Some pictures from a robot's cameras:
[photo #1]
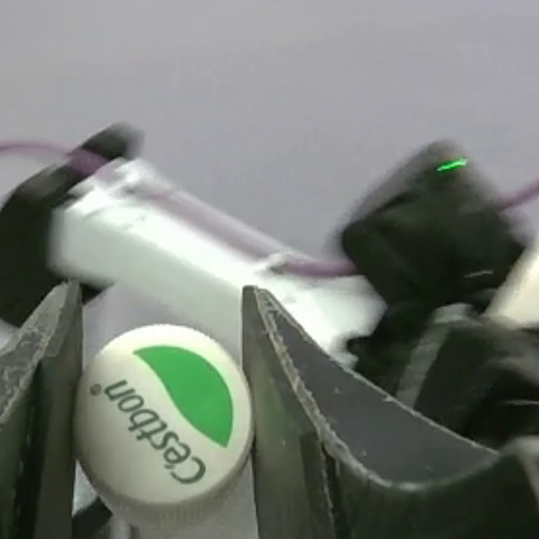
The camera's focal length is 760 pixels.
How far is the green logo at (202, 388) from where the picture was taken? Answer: 12.7 cm.
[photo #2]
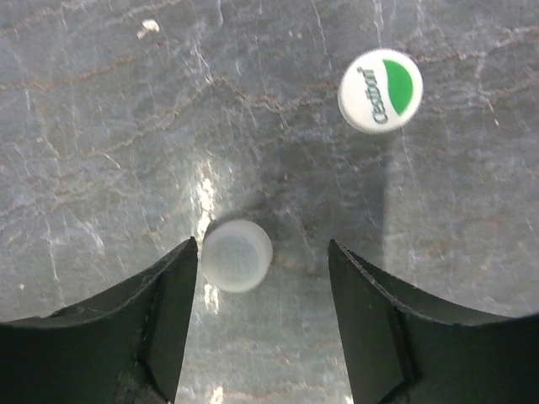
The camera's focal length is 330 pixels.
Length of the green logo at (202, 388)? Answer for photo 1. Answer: 1.8 cm.
